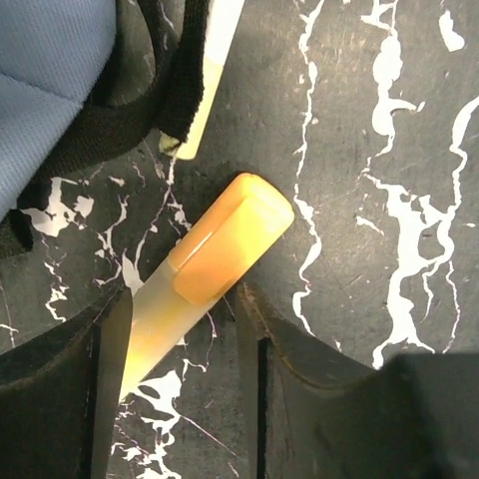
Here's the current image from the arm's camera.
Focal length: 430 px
From this vantage point, how far off is the black strap seen at 111,127? No need to be exact. Answer in a sentence. -> The estimated depth of the black strap seen at 111,127 from the camera is 13 centimetres.
Is the yellow marker seen at 248,217 right of the gripper or left of it? Answer in a sentence. -> With the gripper as reference, the yellow marker seen at 248,217 sits to the right.
How much do the fingers need to go left or right to get in line with the black strap seen at 111,127? No need to be exact. Answer in a sentence. -> I need to move sideways to line up with the black strap seen at 111,127, and the move is 2 centimetres left.
